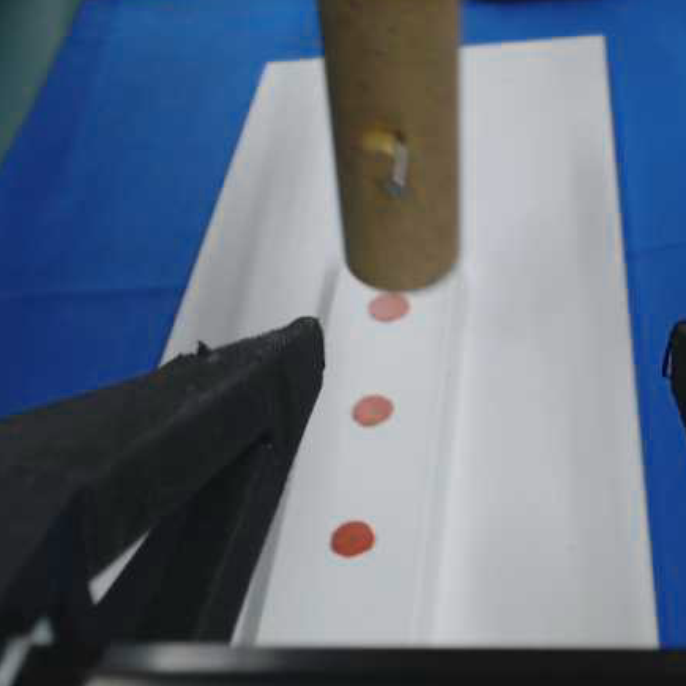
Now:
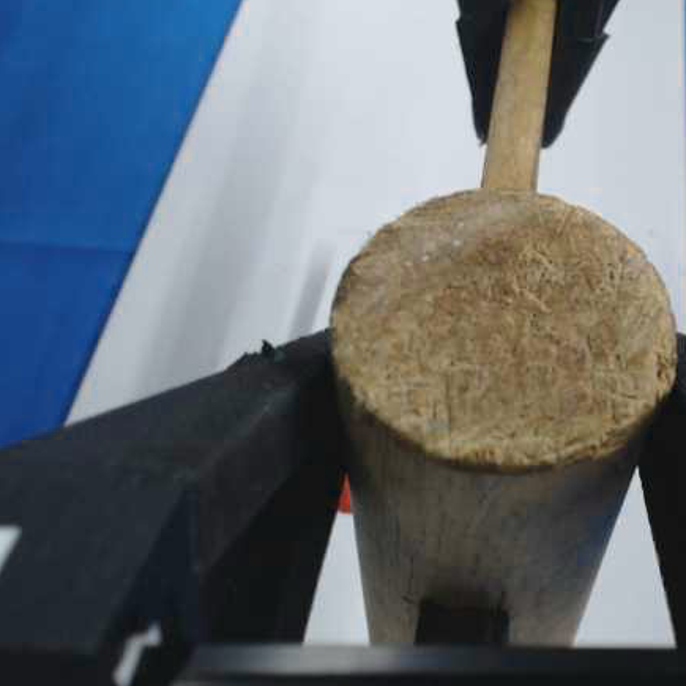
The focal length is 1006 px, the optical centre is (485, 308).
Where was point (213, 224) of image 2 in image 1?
[246, 258]
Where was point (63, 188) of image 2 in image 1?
[125, 248]
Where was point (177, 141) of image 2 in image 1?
[211, 204]
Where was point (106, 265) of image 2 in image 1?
[164, 297]
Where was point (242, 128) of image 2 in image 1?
[262, 188]
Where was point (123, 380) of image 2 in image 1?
hidden
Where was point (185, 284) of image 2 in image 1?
[228, 303]
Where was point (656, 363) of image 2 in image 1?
moved
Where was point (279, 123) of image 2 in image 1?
[291, 181]
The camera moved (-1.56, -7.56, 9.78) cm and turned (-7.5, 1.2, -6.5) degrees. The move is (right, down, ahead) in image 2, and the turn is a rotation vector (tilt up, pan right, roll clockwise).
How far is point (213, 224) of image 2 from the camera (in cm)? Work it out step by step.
Same point in image 1: (246, 258)
Lens distortion: small
Without the rotation = (246, 258) rotated by (7.5, -1.2, 6.5) degrees = (234, 95)
Disparity in y = 95 − 224 = -129 px
Pixels from centre = 95 − 308 = -213 px
Depth = (focal length × move down − pixels from centre × move ahead) ÷ disparity = (1006 × (-7.56) − (-213) × 9.78) ÷ (-129) = (-7605.36 − (-2083.14)) ÷ (-129) = -5522.22 ÷ (-129) = 42.8 cm
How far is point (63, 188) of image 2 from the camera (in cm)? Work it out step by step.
Same point in image 1: (125, 248)
Lens distortion: small
Without the rotation = (125, 248) rotated by (7.5, -1.2, 6.5) degrees = (111, 70)
Disparity in y = 70 − 188 = -118 px
Pixels from centre = 70 − 308 = -238 px
Depth = (focal length × move down − pixels from centre × move ahead) ÷ disparity = (1006 × (-7.56) − (-238) × 9.78) ÷ (-118) = (-7605.36 − (-2327.64)) ÷ (-118) = -5277.72 ÷ (-118) = 44.7 cm
